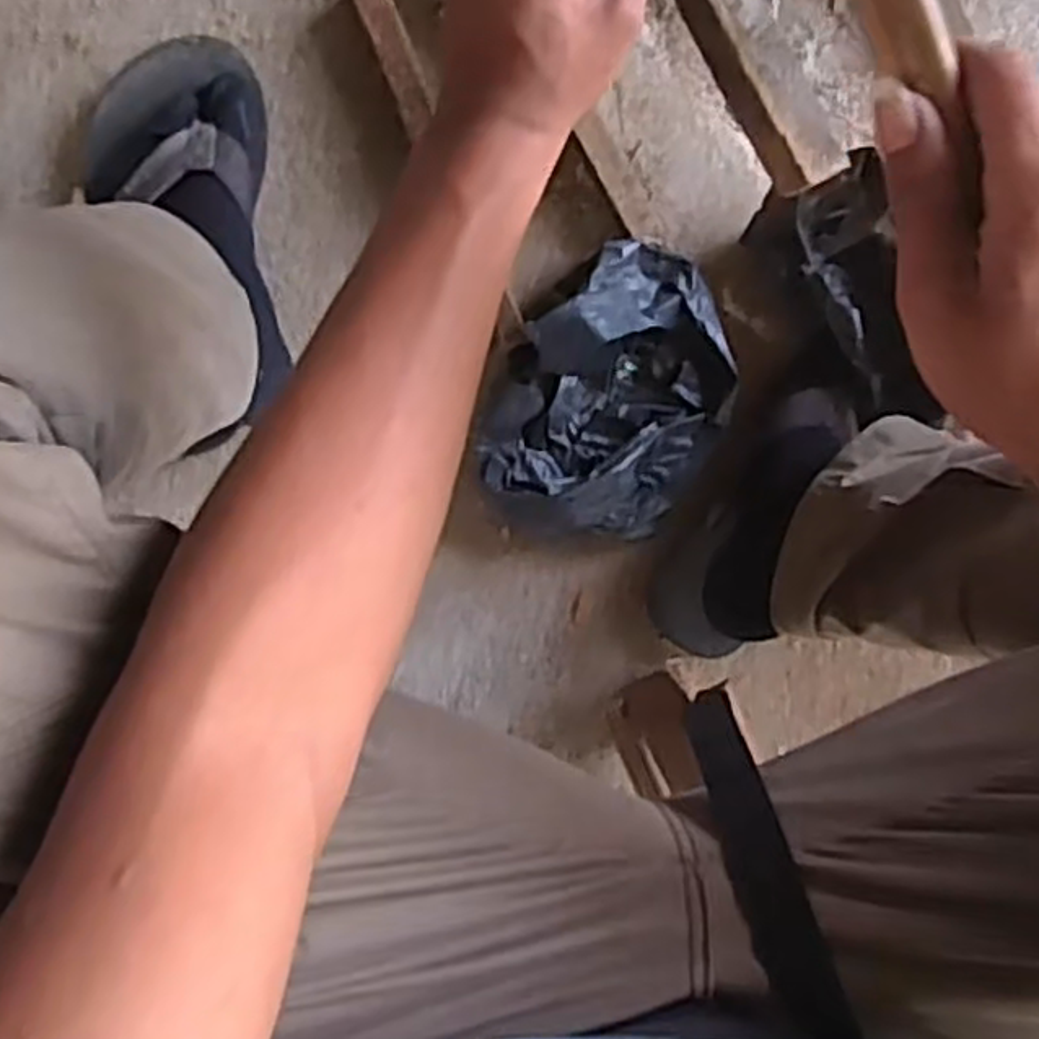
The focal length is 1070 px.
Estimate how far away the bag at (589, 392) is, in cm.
72.9
